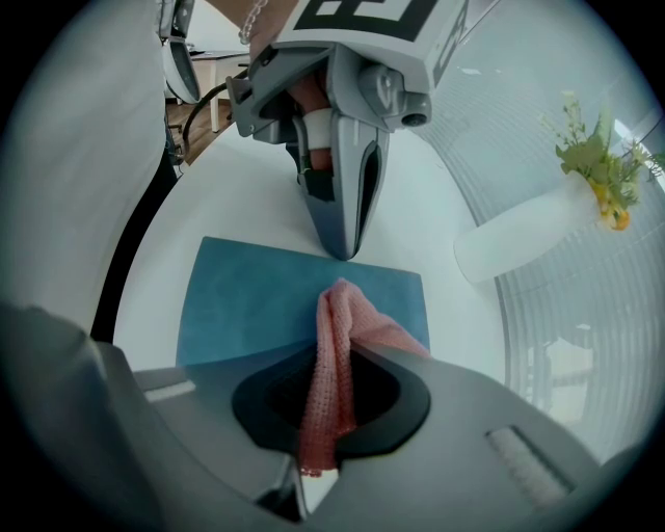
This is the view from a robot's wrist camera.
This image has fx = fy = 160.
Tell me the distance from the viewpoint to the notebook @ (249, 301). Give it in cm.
10.0 cm
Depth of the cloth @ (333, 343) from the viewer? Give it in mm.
98 mm
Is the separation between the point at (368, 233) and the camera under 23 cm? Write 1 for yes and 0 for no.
1
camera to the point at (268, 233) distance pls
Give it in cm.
13.3 cm
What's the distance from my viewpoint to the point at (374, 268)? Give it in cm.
15.2 cm
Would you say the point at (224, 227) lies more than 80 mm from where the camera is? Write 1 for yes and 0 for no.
1
